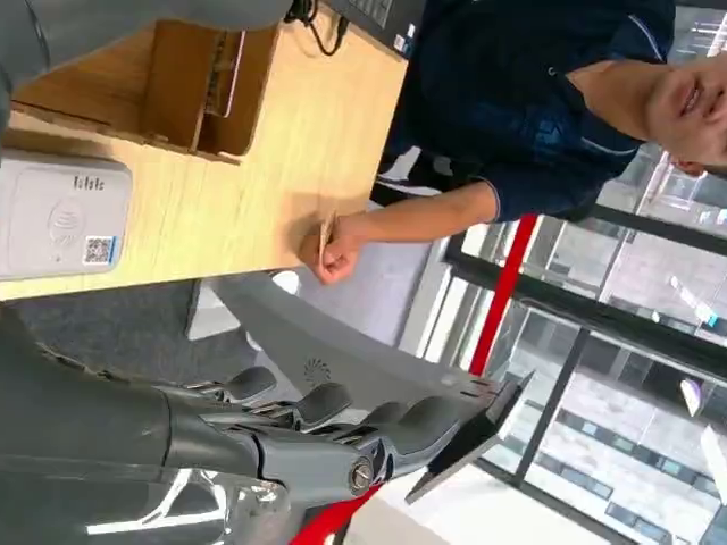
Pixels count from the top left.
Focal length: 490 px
Which has the larger depth value, the spot at pixel 526,116 or the spot at pixel 281,336? Reply in plain English. Between the spot at pixel 526,116 and the spot at pixel 281,336, the greater distance from the camera belongs to the spot at pixel 281,336.
depth of the spot at pixel 140,153
Reply in plain English. The spot at pixel 140,153 has a depth from the camera of 36.8 cm.
Camera distance of the spot at pixel 295,348? Reply in plain English. Along the camera's viewing axis, the spot at pixel 295,348 is 125.5 cm out.
Length of the straight line joining the spot at pixel 295,348 and the spot at pixel 281,336? Reply in plain English. The real-world distance between the spot at pixel 295,348 and the spot at pixel 281,336 is approximately 5.4 cm.
What's the depth of the spot at pixel 60,328 in this frame? Reply in plain English. The spot at pixel 60,328 appears at a camera distance of 116.9 cm.
